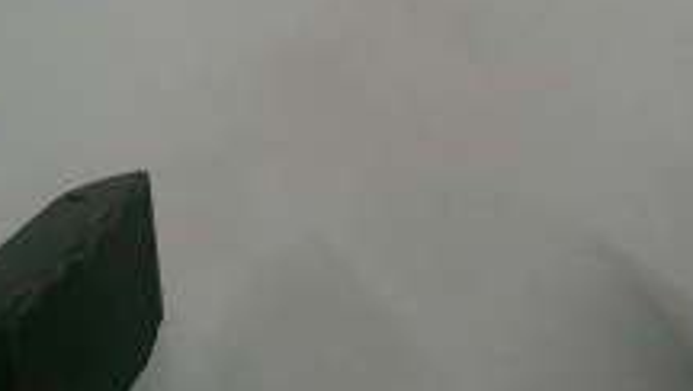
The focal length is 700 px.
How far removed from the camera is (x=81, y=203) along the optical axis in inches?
3.33

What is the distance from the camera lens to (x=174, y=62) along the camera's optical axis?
14.1cm

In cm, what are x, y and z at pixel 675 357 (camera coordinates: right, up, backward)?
(5.2, -2.6, -10.9)

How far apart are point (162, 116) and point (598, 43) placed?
87mm

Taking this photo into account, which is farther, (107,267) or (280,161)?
(280,161)

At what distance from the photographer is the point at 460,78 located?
0.441ft

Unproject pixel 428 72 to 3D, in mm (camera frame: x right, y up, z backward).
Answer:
(16, 24, -136)

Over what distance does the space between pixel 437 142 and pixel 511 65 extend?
0.075ft

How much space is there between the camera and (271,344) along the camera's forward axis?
0.376 feet

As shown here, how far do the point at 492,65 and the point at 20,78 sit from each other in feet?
0.309

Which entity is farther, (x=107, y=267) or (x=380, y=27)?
(x=380, y=27)

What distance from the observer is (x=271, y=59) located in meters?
0.140

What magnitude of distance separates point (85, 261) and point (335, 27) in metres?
0.084

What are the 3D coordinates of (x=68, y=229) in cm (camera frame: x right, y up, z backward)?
(-3.0, -0.4, -7.7)

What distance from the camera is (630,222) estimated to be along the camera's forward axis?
11.9cm

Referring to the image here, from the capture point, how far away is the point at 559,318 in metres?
0.113

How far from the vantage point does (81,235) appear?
7.6 centimetres

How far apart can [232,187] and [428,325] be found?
4.3cm

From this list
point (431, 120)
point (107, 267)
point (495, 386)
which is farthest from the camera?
point (431, 120)

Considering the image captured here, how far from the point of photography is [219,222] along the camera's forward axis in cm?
12.5

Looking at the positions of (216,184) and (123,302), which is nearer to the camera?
(123,302)

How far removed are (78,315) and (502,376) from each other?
66 mm

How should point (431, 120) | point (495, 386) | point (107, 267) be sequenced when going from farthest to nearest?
1. point (431, 120)
2. point (495, 386)
3. point (107, 267)
